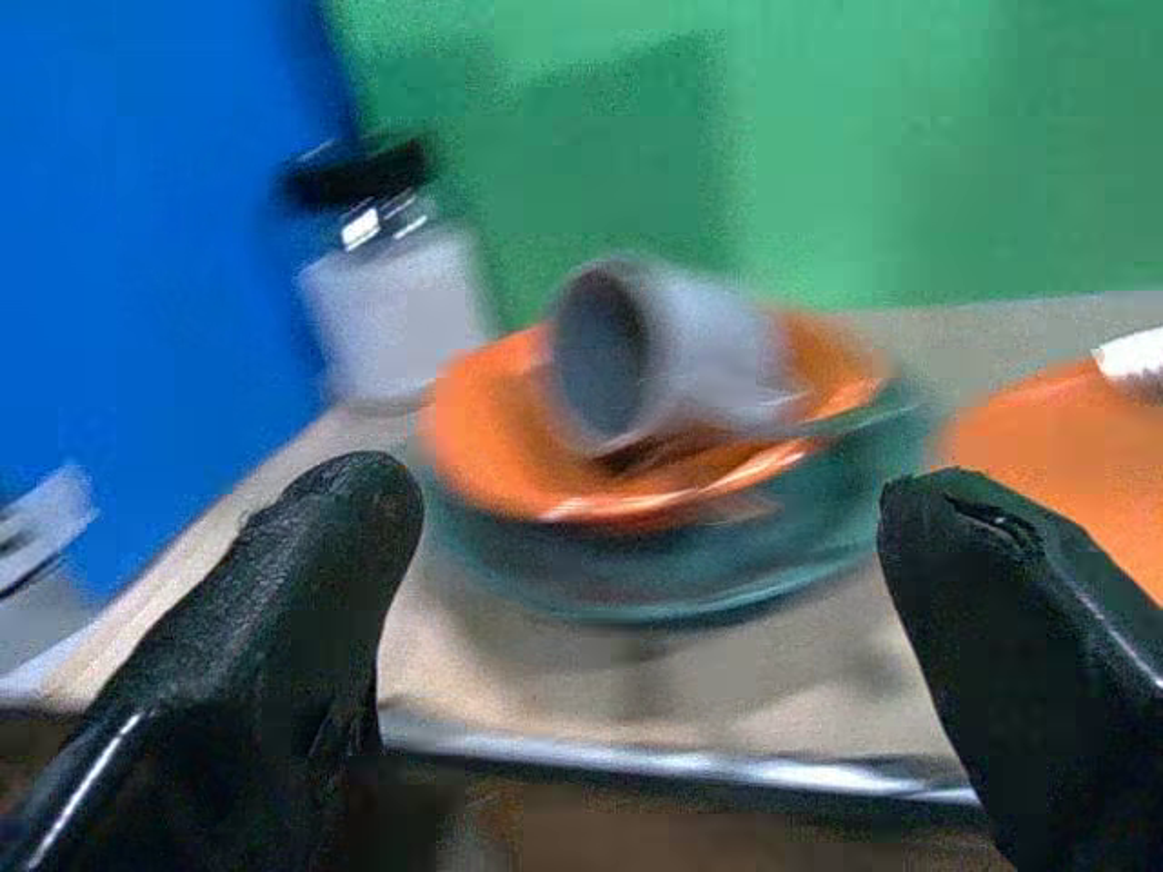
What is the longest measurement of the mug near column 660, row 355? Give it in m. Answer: 0.097
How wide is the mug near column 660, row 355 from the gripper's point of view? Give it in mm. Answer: 67
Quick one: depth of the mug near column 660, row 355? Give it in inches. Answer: 10.5
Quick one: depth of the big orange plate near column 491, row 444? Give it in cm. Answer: 32.5
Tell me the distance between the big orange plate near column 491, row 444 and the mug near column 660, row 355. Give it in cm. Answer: 9.6
